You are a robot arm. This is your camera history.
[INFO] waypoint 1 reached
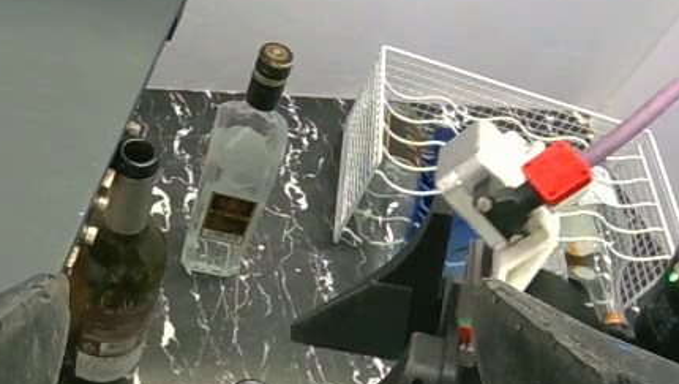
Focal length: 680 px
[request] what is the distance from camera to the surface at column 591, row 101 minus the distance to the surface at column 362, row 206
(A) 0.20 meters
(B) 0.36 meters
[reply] B
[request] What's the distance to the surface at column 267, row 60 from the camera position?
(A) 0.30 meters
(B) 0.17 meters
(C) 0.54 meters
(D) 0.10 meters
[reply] C
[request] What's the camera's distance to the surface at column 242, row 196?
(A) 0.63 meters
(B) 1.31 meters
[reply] A
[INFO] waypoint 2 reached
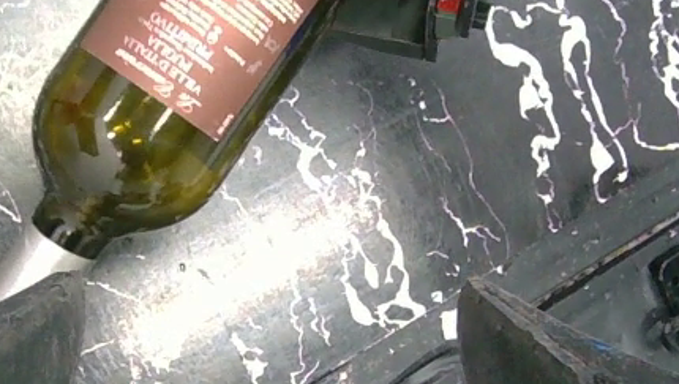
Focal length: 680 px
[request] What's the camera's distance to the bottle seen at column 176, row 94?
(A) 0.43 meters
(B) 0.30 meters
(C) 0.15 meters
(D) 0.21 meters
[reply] D
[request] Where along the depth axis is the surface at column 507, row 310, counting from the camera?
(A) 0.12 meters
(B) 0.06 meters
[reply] A
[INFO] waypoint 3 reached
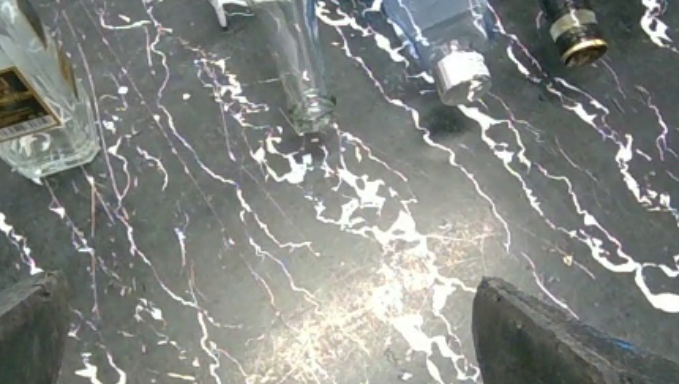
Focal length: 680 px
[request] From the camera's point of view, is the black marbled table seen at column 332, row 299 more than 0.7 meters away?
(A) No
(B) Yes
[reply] A
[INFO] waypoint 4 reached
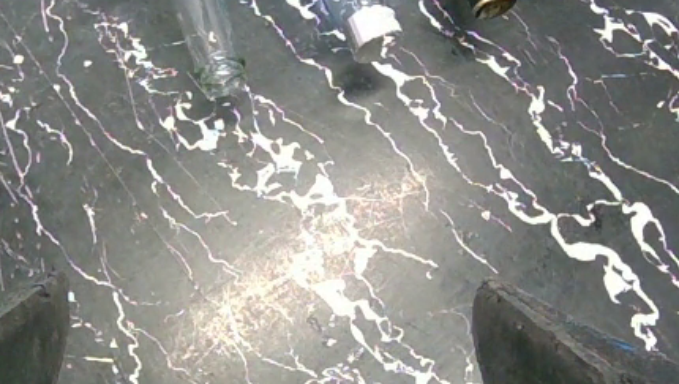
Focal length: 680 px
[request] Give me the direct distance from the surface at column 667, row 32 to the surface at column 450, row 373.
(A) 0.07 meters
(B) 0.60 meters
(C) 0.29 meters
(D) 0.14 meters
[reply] C
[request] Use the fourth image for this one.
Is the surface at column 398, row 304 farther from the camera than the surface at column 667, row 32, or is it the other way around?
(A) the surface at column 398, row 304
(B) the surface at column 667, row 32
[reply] B
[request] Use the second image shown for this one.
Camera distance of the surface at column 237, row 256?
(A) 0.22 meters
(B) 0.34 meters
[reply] B
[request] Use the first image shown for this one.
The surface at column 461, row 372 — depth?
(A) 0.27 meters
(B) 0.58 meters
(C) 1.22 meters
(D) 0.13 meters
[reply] A
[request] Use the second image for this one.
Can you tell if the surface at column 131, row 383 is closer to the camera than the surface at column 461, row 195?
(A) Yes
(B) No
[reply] A
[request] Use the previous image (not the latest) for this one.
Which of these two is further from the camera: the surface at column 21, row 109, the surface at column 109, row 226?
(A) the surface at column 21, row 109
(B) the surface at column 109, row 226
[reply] B
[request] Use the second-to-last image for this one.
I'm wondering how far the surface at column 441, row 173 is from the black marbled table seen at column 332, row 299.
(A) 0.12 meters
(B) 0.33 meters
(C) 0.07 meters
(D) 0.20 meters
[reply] A
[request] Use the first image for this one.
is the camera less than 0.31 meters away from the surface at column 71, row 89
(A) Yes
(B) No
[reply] B
